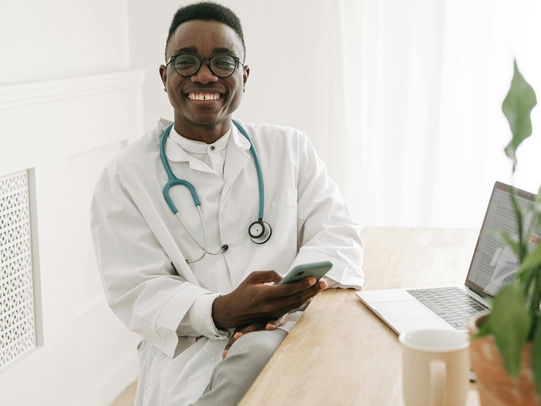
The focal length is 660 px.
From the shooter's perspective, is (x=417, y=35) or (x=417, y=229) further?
(x=417, y=35)

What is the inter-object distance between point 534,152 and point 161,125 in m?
1.66

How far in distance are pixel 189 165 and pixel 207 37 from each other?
0.36 meters

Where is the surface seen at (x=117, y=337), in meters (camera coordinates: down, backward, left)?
(0.59, -2.92, 0.68)

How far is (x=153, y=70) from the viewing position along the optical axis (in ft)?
10.1

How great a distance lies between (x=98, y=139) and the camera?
268cm

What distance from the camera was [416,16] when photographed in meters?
2.82

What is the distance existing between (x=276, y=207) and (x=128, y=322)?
0.50 meters

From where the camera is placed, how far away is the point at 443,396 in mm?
899

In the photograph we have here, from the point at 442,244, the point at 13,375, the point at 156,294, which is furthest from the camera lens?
the point at 13,375

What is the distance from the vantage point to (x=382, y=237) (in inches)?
77.9

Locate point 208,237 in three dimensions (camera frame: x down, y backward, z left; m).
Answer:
(0.09, -1.73, 0.16)

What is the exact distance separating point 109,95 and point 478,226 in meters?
1.68

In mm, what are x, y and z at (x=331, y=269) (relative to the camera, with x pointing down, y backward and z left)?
(158, -1546, -143)

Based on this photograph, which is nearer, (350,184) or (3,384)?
(3,384)

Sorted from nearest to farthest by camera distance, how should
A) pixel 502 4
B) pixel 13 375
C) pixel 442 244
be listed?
pixel 442 244 → pixel 13 375 → pixel 502 4

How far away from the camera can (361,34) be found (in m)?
2.89

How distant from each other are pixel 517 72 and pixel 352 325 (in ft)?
2.24

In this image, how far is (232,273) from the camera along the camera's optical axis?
170 centimetres

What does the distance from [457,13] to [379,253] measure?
143 cm

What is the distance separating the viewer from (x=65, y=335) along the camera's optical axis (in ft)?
8.24

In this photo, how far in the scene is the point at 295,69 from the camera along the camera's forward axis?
300 cm

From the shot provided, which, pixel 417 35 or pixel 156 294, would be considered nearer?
pixel 156 294
